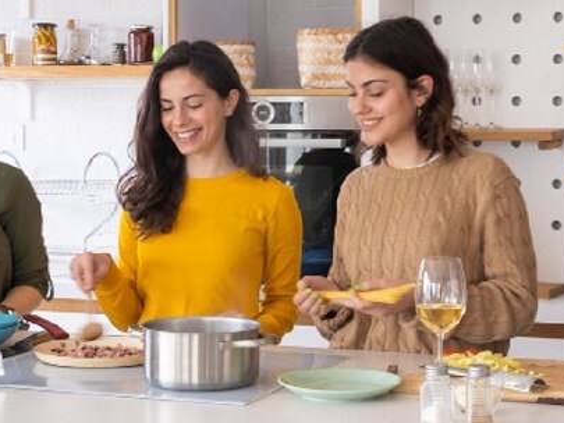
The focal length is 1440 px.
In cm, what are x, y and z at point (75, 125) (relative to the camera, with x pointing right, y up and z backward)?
(-82, 34, -582)

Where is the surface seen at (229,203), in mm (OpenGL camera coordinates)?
(-117, 17, -3207)

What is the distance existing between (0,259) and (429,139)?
0.99m

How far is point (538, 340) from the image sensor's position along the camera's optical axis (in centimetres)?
436

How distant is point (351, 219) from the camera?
125 inches

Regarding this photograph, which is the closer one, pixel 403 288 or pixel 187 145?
pixel 403 288

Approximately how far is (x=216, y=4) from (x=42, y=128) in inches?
41.1

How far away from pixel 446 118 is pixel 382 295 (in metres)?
0.72

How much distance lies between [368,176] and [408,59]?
279mm

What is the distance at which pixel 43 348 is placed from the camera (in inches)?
106

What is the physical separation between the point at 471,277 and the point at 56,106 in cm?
310

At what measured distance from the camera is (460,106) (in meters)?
4.78

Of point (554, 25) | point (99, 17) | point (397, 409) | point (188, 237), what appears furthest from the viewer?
point (99, 17)

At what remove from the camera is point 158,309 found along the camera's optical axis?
319 centimetres

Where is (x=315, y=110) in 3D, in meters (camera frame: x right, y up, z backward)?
(0.11, 0.34, -4.88)

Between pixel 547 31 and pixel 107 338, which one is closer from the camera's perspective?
pixel 107 338

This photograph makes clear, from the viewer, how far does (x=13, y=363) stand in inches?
104

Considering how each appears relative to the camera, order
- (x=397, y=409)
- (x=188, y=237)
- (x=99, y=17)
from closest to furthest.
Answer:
1. (x=397, y=409)
2. (x=188, y=237)
3. (x=99, y=17)

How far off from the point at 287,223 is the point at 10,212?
0.62 m

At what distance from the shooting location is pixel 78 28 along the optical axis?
5.51m

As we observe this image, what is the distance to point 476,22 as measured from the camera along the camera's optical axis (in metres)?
4.92

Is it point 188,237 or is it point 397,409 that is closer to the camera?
point 397,409

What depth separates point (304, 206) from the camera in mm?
4920
